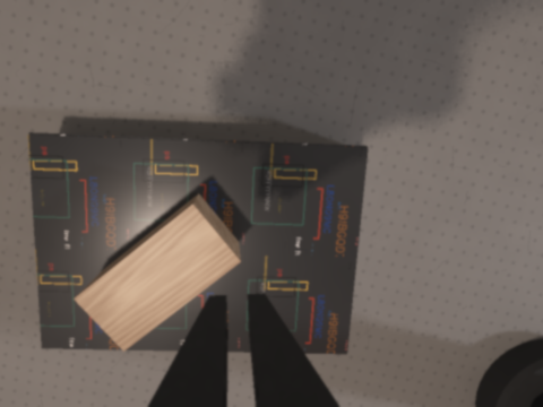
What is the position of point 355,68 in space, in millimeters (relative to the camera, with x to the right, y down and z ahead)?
(49, -81, 212)

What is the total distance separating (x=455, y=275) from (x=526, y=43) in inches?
5.84

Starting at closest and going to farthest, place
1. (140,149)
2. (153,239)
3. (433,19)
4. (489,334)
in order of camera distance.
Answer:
(153,239), (140,149), (433,19), (489,334)

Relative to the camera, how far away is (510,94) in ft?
0.74

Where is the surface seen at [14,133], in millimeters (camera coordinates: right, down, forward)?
(-155, -42, 192)

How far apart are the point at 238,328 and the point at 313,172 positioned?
9.8 cm

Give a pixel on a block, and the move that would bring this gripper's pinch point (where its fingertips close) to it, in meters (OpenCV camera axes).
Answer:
[161, 274], offset (-0.040, 0.000, 0.050)

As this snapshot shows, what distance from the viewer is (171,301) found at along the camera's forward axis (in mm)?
155

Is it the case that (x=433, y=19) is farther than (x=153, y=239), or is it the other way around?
(x=433, y=19)

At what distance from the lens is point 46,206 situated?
0.561ft

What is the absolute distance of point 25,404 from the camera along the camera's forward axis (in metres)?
0.22

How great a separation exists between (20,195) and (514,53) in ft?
1.02

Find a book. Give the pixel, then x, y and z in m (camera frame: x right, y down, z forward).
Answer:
(247,189), at (-0.014, -0.008, 0.183)

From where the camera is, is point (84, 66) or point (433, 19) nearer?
point (84, 66)

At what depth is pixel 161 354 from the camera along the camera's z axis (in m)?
0.23

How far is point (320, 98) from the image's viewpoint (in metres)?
0.21

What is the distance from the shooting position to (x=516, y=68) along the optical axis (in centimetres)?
22.4

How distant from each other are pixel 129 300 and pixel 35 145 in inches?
3.69

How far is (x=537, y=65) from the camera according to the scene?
0.23 metres
